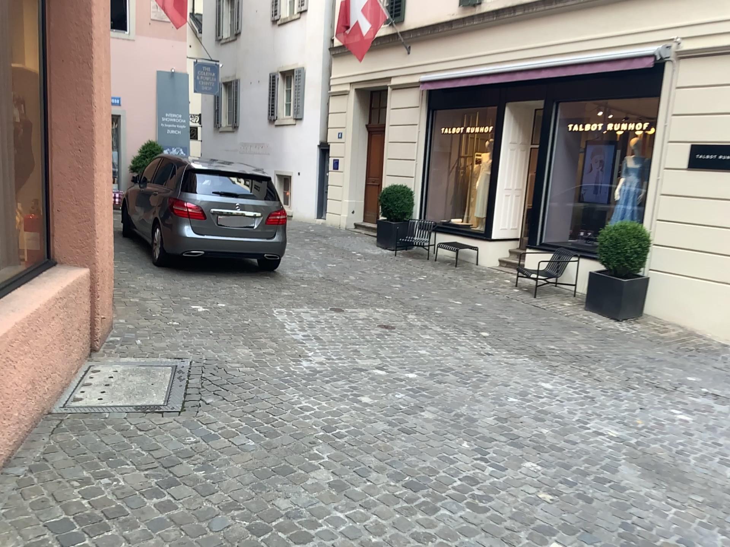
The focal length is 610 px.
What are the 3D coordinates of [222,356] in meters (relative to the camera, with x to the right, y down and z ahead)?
(-1.06, 0.64, 4.72)

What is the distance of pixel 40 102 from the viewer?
4.25 meters

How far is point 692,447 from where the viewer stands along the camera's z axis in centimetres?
414

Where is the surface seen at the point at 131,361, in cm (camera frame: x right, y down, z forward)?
(-165, 64, 442)

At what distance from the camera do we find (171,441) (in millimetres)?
3197

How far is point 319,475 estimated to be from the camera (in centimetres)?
296

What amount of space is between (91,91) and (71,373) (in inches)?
76.9

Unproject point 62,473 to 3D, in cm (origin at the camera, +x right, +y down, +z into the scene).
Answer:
(-134, 90, 276)

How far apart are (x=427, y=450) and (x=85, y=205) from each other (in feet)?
9.74

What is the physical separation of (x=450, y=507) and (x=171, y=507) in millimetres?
1245

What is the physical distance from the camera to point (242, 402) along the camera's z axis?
3.84 metres

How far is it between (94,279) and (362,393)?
7.15 ft

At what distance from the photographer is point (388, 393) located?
4.34 metres

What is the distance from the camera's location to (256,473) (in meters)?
2.94

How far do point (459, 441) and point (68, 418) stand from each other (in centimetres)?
223

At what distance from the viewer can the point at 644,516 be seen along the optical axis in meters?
3.01

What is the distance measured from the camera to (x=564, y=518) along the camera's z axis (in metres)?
2.86
